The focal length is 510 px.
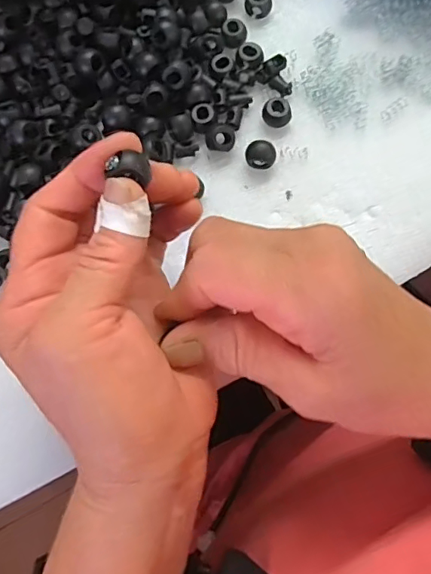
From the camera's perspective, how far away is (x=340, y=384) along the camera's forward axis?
178mm

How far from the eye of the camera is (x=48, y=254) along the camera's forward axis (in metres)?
0.199

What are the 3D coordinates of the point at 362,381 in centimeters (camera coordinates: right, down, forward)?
(5.0, 3.2, 17.7)

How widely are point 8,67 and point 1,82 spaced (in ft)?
0.039

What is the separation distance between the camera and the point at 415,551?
233 millimetres

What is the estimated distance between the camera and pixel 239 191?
302mm

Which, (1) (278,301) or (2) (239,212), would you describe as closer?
(1) (278,301)

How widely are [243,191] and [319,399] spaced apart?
0.506 ft

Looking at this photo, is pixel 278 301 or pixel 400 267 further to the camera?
pixel 400 267

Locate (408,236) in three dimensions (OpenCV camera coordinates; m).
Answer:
(0.110, -0.029, 0.291)

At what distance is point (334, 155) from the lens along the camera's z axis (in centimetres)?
30.3

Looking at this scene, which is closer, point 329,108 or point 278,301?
point 278,301

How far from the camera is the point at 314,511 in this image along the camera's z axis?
0.959ft

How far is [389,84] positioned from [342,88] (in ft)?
0.098

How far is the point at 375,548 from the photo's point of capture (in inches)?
9.64

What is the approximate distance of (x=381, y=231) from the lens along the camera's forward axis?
0.292 meters

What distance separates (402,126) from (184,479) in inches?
9.22

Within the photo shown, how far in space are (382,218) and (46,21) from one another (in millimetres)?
232

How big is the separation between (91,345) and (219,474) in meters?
0.301

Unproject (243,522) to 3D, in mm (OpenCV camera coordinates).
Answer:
(18, 152, 344)

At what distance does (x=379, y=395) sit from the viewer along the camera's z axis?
180 millimetres
